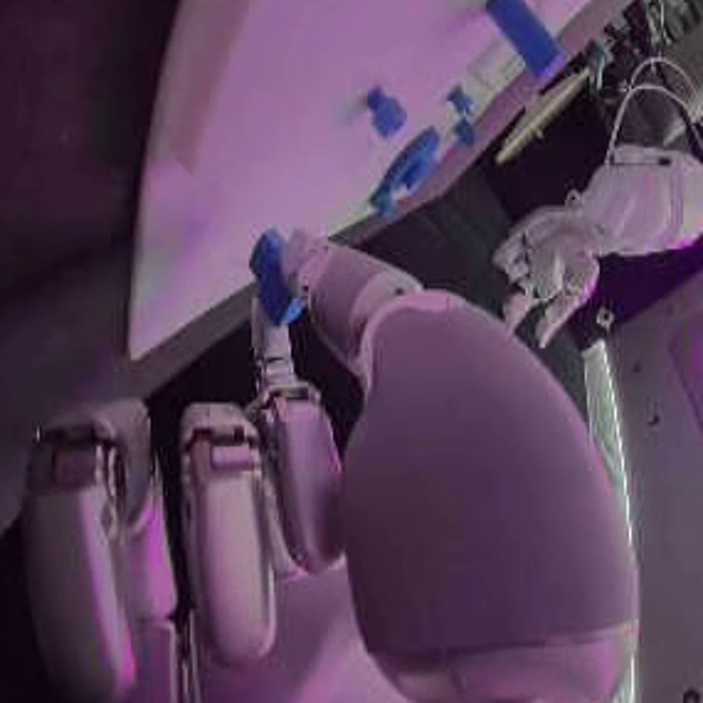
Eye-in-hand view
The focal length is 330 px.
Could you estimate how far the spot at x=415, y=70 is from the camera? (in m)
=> 0.134 m
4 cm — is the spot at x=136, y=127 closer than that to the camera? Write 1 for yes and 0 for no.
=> 0
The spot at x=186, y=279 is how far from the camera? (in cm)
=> 14.9 cm
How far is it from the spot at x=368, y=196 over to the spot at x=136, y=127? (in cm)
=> 23.5 cm
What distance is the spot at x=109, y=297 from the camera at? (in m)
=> 0.119 m
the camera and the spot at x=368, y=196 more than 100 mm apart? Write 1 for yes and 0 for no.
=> 1
